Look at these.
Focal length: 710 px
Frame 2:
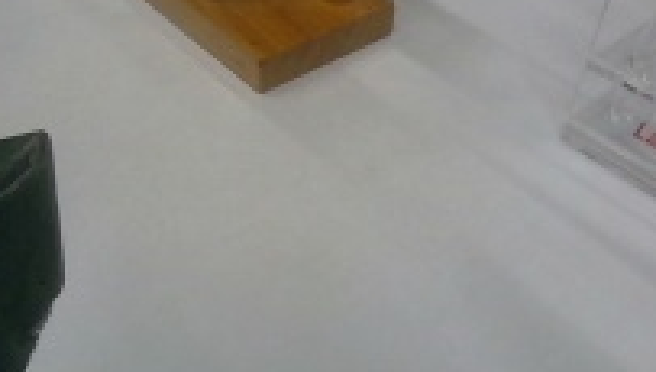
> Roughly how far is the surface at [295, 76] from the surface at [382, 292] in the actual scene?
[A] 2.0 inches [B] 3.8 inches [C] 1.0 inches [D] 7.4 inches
[B]
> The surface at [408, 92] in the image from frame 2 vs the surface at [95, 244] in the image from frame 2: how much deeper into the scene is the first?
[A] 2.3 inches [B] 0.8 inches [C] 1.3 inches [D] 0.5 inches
[A]
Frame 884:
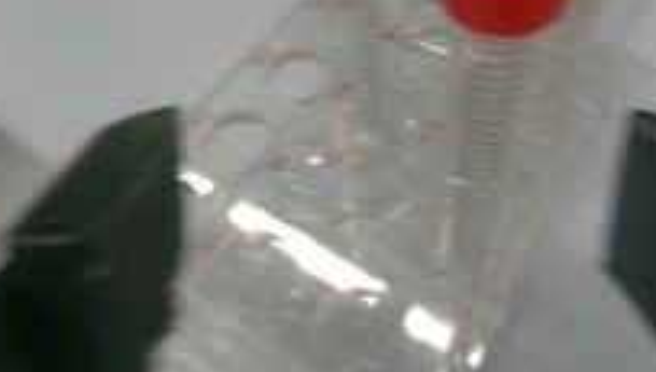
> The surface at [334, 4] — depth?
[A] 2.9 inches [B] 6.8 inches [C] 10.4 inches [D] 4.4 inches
[B]
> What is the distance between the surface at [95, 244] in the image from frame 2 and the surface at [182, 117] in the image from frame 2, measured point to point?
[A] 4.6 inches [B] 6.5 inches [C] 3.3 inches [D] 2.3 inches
[D]
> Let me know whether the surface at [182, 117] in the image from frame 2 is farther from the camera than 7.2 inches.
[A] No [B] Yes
[B]
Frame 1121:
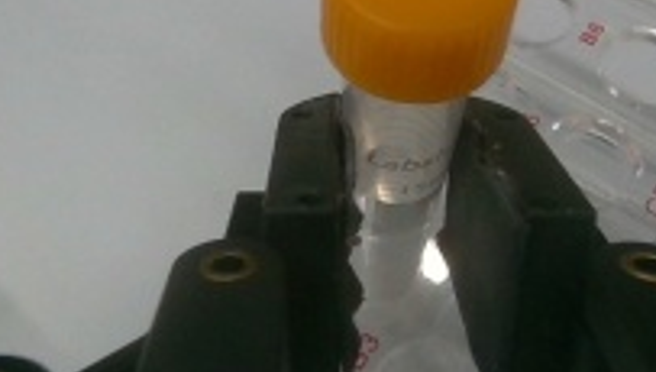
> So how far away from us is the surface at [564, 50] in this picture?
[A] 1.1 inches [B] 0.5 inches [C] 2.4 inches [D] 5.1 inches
[D]
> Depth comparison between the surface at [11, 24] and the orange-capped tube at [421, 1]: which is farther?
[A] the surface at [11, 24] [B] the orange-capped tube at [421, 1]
[A]
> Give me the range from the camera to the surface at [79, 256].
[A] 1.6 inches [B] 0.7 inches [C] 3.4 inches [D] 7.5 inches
[D]
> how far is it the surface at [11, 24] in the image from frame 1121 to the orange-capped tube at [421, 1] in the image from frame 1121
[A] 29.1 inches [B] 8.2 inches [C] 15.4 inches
[B]
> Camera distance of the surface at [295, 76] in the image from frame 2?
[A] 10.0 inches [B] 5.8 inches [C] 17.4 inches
[A]
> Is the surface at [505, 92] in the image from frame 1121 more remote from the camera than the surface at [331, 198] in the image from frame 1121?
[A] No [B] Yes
[B]
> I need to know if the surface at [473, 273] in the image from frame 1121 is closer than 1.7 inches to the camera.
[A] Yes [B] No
[B]
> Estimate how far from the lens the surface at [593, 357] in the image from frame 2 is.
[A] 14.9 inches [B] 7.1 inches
[B]
